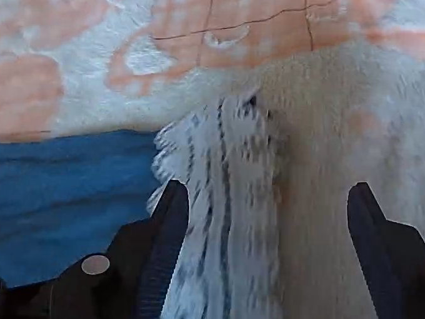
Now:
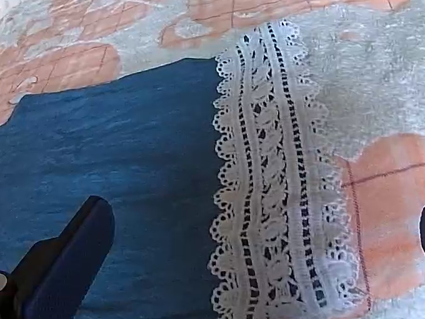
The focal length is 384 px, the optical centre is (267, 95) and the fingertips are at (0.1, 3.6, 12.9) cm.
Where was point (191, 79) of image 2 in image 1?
[121, 172]
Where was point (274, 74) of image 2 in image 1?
[214, 222]
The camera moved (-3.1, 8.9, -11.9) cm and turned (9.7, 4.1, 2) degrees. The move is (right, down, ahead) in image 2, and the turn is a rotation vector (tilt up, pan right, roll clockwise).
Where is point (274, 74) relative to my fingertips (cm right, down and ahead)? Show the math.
In image 1: (214, 222)
Lens distortion: small
Corrected for the turn = (214, 222) rotated by (-9.7, -4.1, -2) degrees = (187, 304)
Shift in y = 304 − 74 = 230 px
Pixels from centre = 304 − 95 = 209 px
Depth = (focal length × move down − pixels from centre × move ahead) ÷ shift = (384 × 8.9 − 209 × (-11.9)) ÷ 230 = (3417.6 − (-2487.1)) ÷ 230 = 5904.7 ÷ 230 = 25.7 cm
Right of the camera = (x − centre x) × depth ÷ focal length = (274 − 267) × 25.7 ÷ 384 = 0.5 cm
Down from the camera = (y − centre y) × depth ÷ focal length = (74 − 95) × 25.7 ÷ 384 = -1.4 cm
Offset = (right, down, depth) − fingertips = (0.5, -1.4, 25.7) − (0.1, 3.6, 12.9) = (0.4, -5.0, 12.8) cm
Is that point where the fingertips would close? no
